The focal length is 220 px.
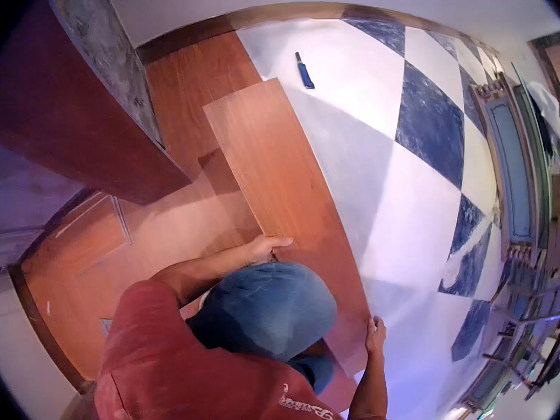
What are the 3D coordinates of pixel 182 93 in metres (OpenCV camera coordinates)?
(-0.391, -0.457, 0.705)

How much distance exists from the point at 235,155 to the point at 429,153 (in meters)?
0.99

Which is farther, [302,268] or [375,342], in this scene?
[375,342]

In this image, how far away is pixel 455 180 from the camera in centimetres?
95.6

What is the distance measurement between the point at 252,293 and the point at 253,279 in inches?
1.15

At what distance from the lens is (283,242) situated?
19.37 inches

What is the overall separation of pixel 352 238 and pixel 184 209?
63.1cm

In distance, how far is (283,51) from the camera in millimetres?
747

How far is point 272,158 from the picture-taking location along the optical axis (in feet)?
1.54

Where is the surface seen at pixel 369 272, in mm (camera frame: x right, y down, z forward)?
(381, 268, 850)

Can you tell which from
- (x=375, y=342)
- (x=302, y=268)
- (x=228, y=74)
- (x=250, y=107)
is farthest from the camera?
(x=228, y=74)

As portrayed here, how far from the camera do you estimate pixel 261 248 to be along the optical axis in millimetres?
484

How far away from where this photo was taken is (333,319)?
0.29m

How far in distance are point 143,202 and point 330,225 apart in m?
0.57

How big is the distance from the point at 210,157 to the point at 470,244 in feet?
5.16

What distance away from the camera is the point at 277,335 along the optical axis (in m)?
0.26

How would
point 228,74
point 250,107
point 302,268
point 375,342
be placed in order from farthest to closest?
point 228,74
point 375,342
point 250,107
point 302,268

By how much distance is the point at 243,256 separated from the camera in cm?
46.5

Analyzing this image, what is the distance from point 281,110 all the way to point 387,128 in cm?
62.9

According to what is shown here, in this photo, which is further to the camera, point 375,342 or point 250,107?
point 375,342

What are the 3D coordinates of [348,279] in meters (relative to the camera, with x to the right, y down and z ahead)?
(0.188, 0.193, 0.559)

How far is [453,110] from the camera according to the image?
0.97 m
